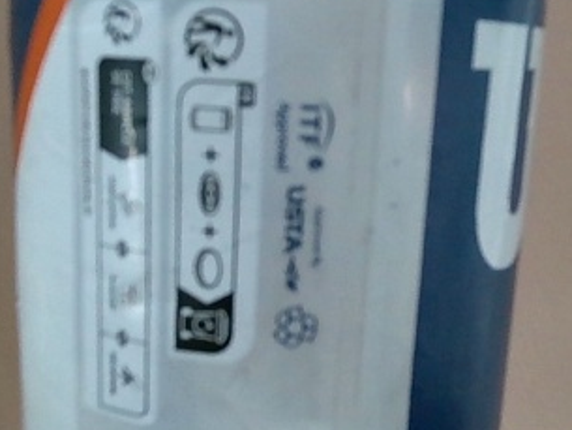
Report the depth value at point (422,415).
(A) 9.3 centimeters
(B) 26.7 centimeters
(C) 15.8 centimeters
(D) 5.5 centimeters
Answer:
A
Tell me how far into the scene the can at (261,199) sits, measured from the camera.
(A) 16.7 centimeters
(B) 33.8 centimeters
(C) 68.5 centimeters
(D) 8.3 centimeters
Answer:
D
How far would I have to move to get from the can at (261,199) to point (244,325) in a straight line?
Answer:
1.5 centimeters.
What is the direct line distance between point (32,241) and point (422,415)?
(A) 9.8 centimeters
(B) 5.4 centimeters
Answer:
B
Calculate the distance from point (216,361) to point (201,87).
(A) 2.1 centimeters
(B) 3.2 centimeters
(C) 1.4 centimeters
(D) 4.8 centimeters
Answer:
B
